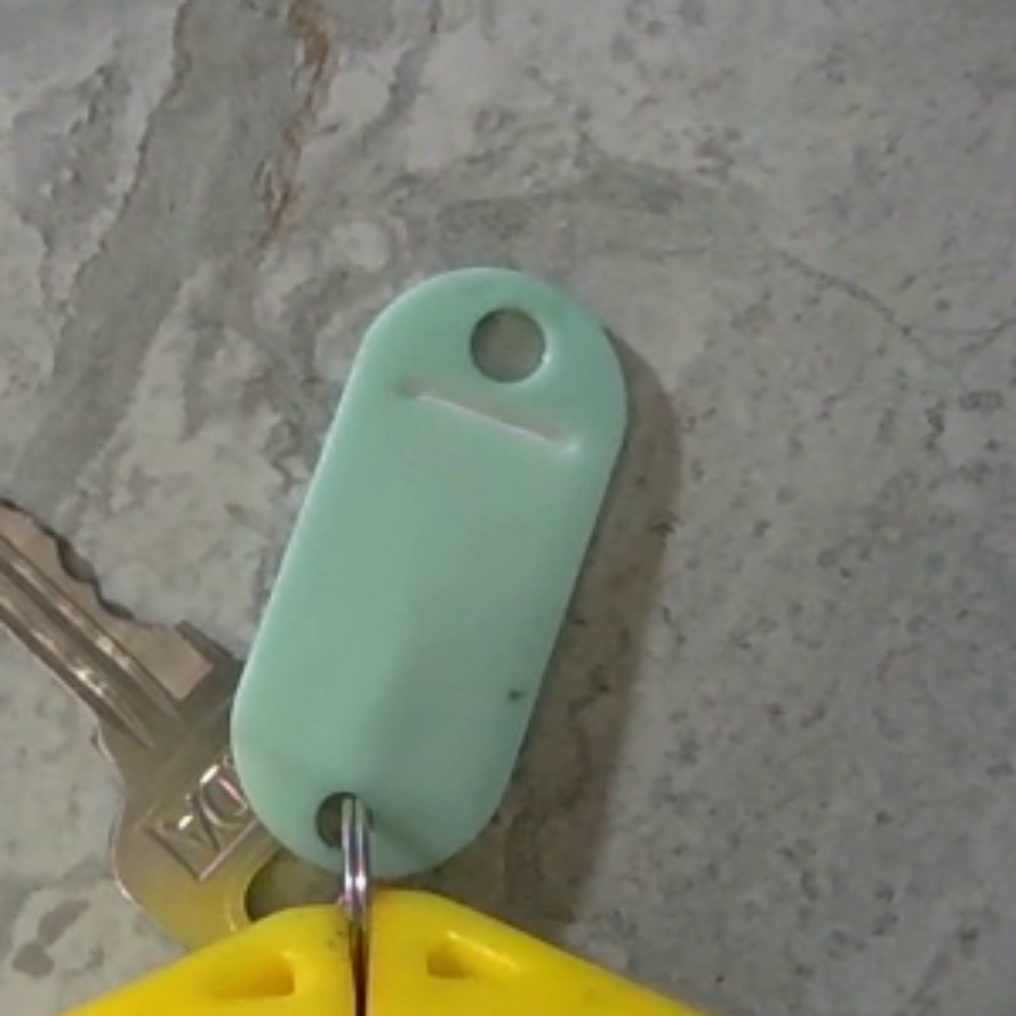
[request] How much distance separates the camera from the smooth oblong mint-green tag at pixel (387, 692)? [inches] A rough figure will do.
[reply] I'd estimate 4 in.
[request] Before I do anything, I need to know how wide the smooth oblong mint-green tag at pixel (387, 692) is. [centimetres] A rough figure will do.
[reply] 2 cm, roughly.
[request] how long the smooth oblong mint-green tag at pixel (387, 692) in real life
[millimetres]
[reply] It measures roughly 49 mm.
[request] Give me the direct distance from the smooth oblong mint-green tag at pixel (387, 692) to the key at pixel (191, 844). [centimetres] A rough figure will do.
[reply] Straight line: 2 cm.
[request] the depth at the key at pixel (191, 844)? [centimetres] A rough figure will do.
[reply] About 10 cm from the camera.
